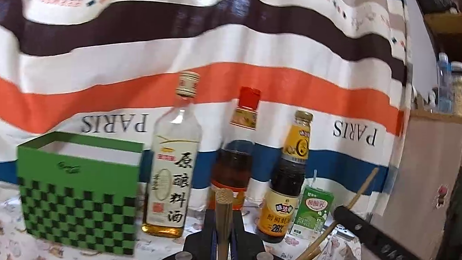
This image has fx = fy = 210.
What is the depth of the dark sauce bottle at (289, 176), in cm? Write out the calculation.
Real size ≈ 5.9 cm
Edges: (272, 172), (304, 181)
Size in pixels = √((304 - 272)² + (181 - 172)²) = 33 px
Depth = focal length · real size / size in pixels = 210 · 5.9 / 33 = 37.5 cm
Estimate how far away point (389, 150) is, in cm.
38.1
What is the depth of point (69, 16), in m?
0.224
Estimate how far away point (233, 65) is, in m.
0.314
